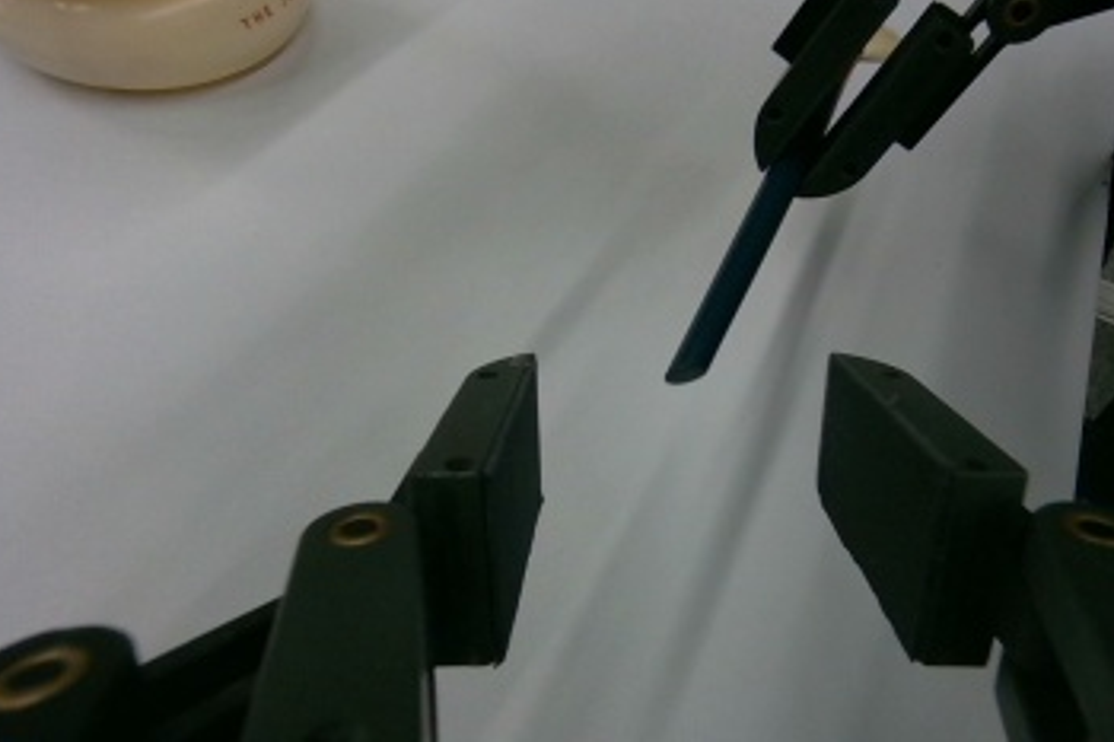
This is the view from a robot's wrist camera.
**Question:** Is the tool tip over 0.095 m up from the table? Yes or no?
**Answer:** No.

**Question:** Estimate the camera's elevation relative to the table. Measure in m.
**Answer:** 0.16 m.

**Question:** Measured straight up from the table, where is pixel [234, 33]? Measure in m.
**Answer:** 0.02 m.

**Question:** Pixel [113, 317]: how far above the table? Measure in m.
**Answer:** 0.00 m.

